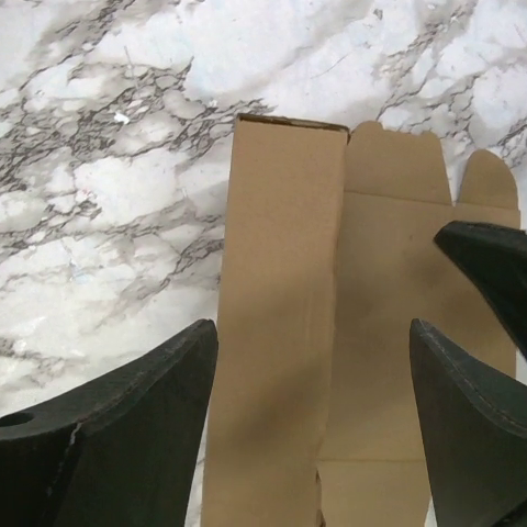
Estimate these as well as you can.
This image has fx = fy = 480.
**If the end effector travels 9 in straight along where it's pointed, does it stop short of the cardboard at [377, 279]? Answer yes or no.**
no

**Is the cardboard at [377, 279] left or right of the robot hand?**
right

